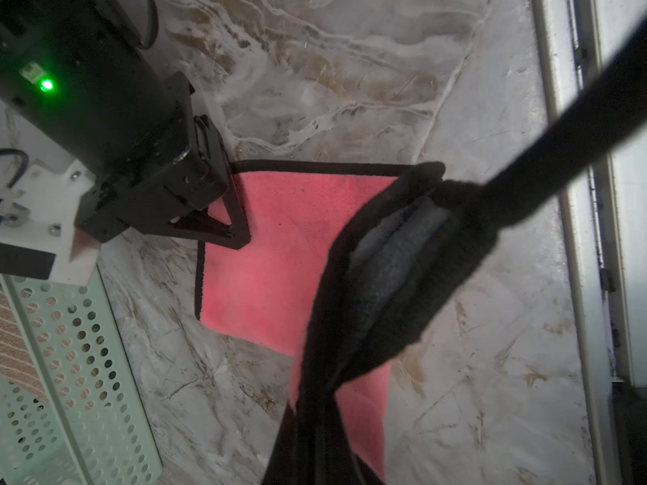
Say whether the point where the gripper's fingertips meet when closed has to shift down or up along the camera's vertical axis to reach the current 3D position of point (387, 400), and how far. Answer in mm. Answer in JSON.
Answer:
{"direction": "down", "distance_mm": 66}

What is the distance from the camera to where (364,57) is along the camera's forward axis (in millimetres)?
169

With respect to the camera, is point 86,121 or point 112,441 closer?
point 86,121

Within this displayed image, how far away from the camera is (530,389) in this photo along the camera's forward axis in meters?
0.180

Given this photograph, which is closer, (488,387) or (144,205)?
(144,205)

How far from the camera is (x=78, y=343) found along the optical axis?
0.912 ft

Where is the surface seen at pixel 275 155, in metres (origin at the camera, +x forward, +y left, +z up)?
(0.202, 0.036, 0.060)

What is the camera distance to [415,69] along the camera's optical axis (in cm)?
16.1

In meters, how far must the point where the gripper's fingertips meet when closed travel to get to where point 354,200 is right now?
0.123

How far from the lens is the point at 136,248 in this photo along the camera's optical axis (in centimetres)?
27.3

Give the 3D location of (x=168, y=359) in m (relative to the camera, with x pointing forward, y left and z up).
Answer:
(0.296, 0.174, -0.123)

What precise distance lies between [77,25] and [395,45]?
0.151 m

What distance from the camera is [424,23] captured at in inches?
6.12

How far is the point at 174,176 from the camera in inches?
4.70

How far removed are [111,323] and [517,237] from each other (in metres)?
0.402

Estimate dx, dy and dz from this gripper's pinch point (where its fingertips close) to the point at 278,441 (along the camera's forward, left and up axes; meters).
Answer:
(-0.026, 0.008, 0.004)

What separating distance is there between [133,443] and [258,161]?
0.364m

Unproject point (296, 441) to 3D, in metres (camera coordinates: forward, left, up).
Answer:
(0.068, 0.007, -0.047)

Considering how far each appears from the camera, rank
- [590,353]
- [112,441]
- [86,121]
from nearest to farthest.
[86,121] < [590,353] < [112,441]

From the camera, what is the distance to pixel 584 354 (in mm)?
166

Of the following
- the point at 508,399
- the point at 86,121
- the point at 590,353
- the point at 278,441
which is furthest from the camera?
the point at 508,399

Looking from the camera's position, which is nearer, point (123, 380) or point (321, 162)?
point (321, 162)

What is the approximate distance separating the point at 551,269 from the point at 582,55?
4.06 inches

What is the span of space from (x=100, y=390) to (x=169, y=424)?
0.087 m

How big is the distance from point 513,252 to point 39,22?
0.778ft

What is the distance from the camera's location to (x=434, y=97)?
16.1 centimetres

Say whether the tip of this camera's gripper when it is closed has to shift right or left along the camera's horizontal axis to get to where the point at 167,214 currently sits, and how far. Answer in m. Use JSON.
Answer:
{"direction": "left", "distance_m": 0.074}
